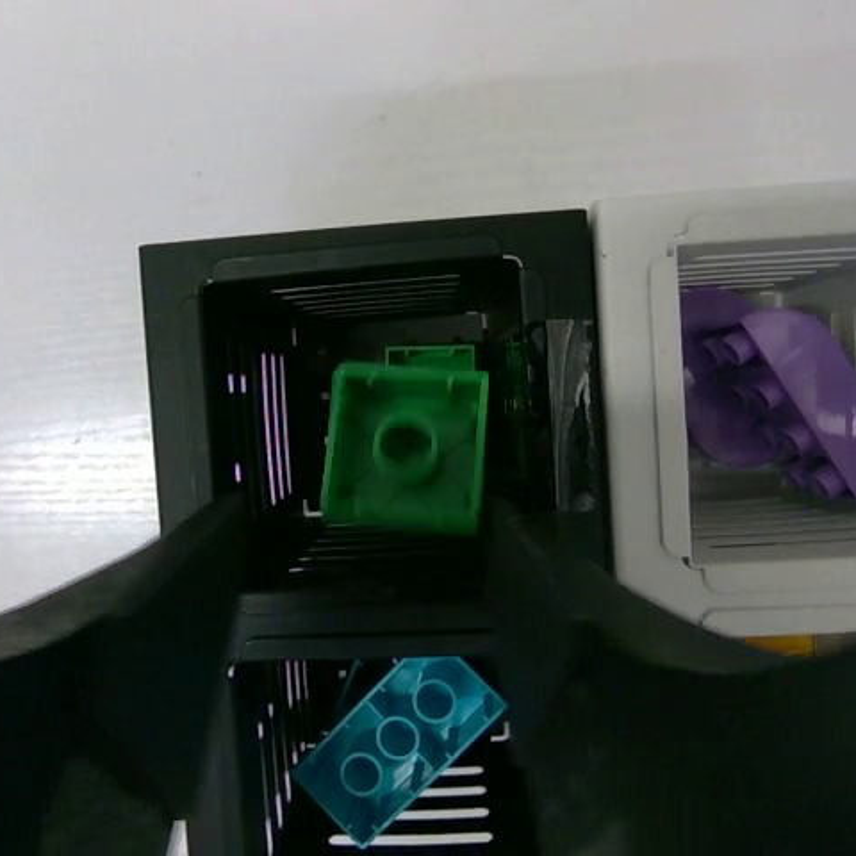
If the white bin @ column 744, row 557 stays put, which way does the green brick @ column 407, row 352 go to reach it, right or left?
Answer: Right
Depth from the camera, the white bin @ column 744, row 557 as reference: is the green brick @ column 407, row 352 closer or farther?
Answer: Farther
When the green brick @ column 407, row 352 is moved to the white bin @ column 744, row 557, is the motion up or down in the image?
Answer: Down
